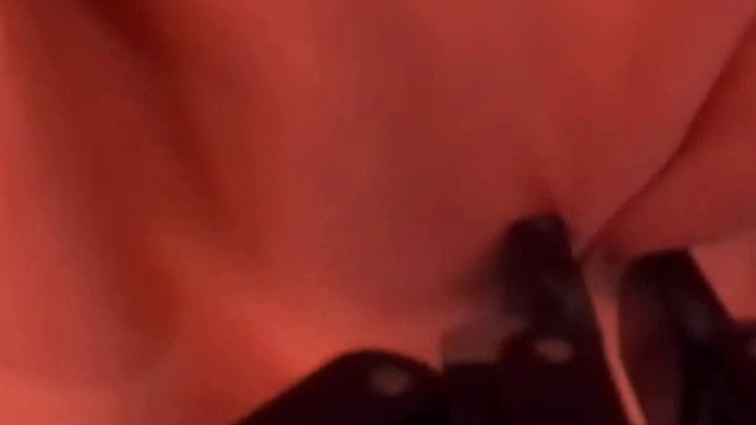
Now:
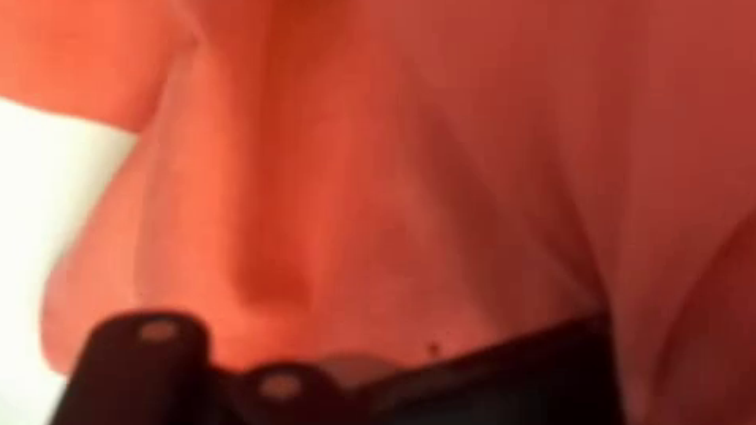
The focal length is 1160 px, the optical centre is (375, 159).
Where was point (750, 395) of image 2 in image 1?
on the gripper
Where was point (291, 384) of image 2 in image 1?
on the gripper
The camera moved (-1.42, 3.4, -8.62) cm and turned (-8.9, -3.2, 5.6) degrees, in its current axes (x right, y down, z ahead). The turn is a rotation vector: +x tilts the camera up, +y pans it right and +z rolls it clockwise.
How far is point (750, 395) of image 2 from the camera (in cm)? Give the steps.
Match in image 1: it moves with the camera, so can't triangulate
Depth ~ 11.8 cm
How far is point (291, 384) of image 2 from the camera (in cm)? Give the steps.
Match in image 1: it moves with the camera, so can't triangulate
Depth ~ 11.9 cm
